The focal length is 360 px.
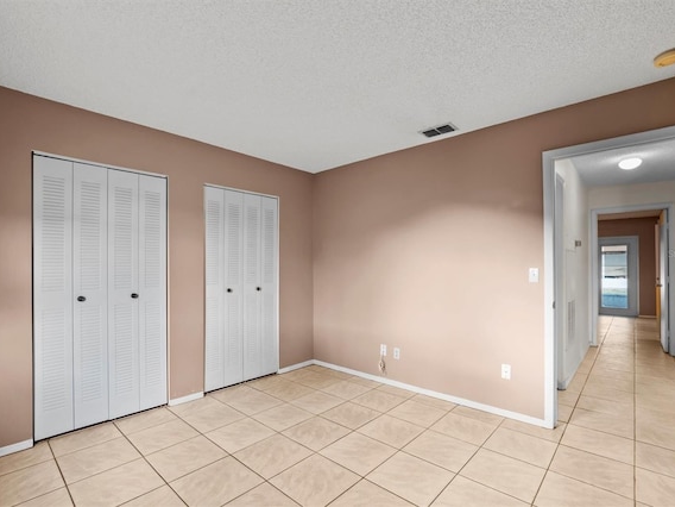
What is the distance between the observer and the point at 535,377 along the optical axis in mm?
2945

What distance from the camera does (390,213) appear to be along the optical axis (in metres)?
3.97

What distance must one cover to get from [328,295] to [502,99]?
2.88m

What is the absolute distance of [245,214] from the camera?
3.98 m

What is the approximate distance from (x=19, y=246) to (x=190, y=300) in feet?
4.51

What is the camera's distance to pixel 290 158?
13.6 ft

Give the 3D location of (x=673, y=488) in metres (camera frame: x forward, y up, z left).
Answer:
(2.12, -1.37, -1.96)

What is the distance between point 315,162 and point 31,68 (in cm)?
268

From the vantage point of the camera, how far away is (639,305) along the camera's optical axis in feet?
28.5

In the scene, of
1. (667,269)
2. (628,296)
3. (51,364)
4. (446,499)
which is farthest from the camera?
(628,296)

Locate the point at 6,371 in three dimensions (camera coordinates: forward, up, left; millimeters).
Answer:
(2439, -826, 2315)

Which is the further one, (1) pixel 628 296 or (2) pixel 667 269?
(1) pixel 628 296

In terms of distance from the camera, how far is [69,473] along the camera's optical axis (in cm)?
223

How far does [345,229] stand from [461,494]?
2.95 metres

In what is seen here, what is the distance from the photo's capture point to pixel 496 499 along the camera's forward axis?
203cm

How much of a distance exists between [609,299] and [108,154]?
1103 centimetres

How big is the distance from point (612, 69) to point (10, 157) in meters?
4.10

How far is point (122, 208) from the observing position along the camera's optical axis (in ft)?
9.95

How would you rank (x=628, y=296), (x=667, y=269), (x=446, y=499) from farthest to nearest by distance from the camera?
(x=628, y=296)
(x=667, y=269)
(x=446, y=499)

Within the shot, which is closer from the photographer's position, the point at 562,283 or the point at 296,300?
the point at 562,283

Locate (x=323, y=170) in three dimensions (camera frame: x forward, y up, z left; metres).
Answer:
(4.67, 1.09, 0.18)

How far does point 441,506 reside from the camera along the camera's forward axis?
1969 mm

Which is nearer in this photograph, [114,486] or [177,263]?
[114,486]
